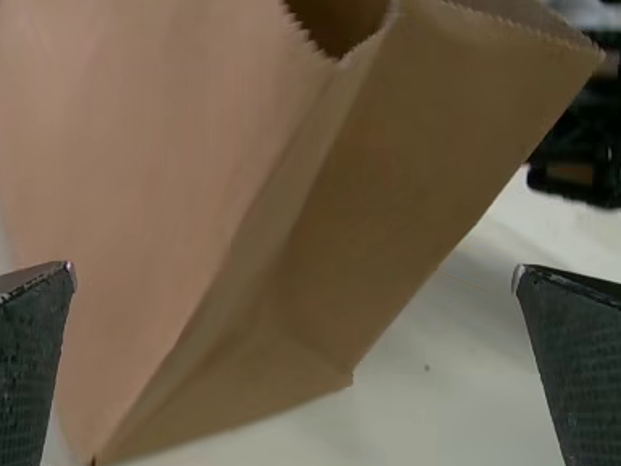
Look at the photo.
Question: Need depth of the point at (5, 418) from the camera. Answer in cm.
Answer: 6.9 centimeters.

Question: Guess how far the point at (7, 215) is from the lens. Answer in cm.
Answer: 21.9 centimeters.

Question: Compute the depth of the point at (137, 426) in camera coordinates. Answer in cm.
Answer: 16.9 centimeters.

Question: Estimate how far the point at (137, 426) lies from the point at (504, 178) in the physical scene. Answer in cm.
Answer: 11.9 centimeters.

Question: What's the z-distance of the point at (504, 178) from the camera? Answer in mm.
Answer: 172 millimeters.

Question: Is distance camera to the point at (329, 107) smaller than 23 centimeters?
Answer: Yes.

